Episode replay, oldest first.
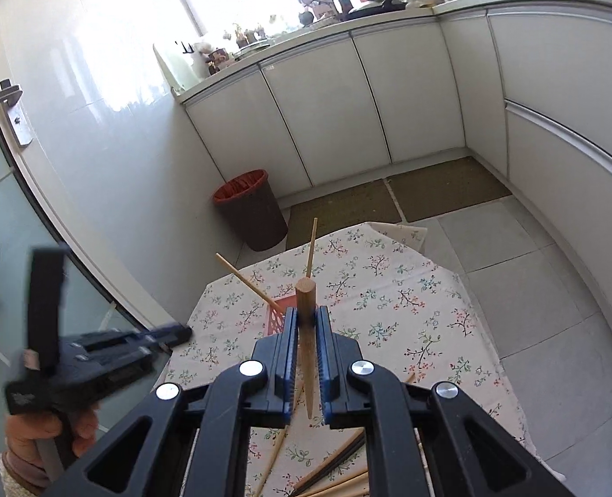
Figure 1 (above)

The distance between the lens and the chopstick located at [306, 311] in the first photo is twelve centimetres.
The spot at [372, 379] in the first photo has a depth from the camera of seven centimetres.
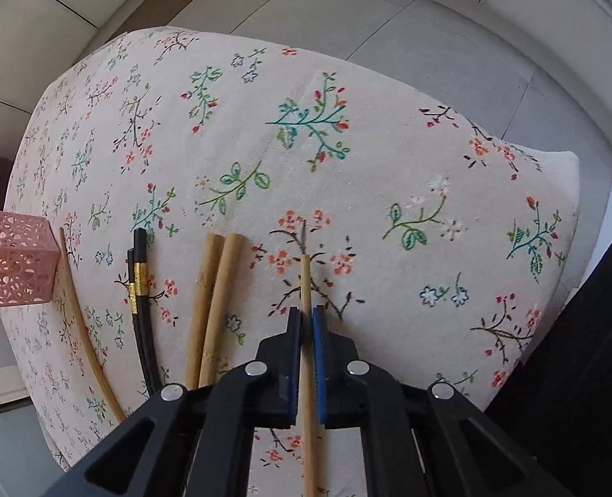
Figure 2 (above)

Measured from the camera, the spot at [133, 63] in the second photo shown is seventeen centimetres away.
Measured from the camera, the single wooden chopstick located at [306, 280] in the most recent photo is twelve centimetres away.
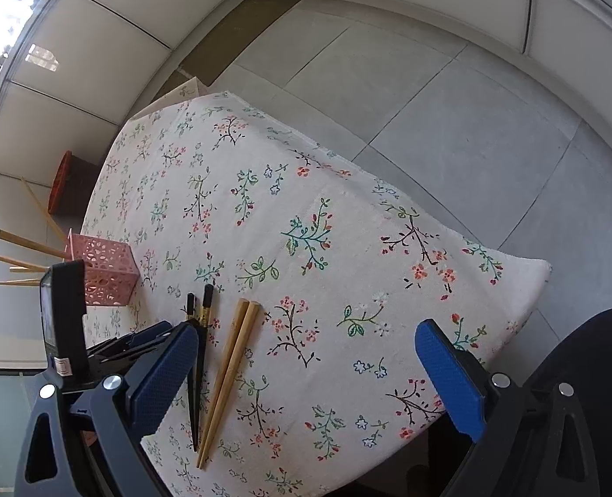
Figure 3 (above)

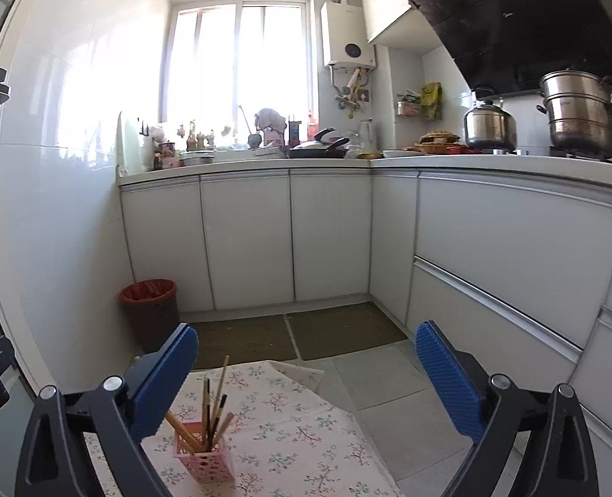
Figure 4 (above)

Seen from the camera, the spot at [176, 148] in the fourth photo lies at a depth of one hundred fifty-four centimetres.
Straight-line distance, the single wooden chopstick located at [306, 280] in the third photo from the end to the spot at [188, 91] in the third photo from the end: fifteen centimetres.
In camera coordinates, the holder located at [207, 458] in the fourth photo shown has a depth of twenty-nine centimetres.
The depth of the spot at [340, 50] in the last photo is one hundred forty-one centimetres.
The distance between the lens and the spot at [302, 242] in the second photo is thirteen centimetres.
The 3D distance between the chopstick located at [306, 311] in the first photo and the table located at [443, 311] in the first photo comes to thirty-six centimetres.
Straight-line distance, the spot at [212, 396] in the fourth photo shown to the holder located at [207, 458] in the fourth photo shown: twenty-three centimetres.
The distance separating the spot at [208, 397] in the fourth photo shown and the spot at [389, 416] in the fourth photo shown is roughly sixty-five centimetres.
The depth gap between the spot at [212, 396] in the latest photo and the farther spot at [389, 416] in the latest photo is twenty-one centimetres.
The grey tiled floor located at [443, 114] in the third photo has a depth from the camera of forty-two centimetres.
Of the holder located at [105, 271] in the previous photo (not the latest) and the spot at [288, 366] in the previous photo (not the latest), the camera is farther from the holder located at [105, 271] in the previous photo (not the latest).
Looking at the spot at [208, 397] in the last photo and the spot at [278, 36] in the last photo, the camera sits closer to the spot at [208, 397] in the last photo.
